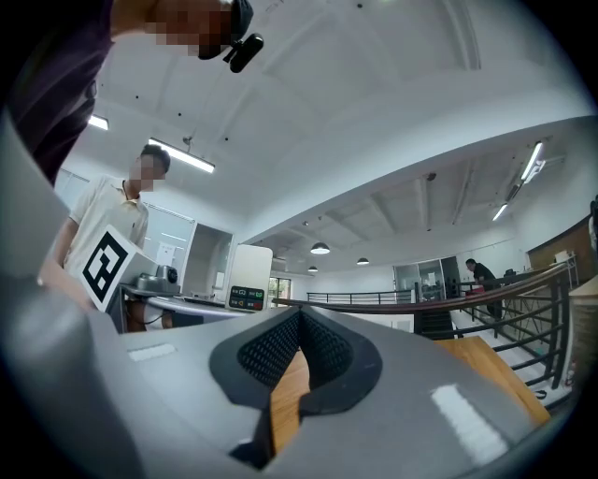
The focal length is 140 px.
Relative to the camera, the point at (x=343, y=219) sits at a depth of 4695 millimetres.
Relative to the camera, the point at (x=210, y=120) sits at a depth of 1782 millimetres.
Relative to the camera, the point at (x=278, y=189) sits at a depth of 2568 millimetres.
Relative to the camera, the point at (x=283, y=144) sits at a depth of 2378 millimetres.
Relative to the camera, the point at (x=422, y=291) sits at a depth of 4612 millimetres.
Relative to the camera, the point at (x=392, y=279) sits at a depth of 5247 millimetres.
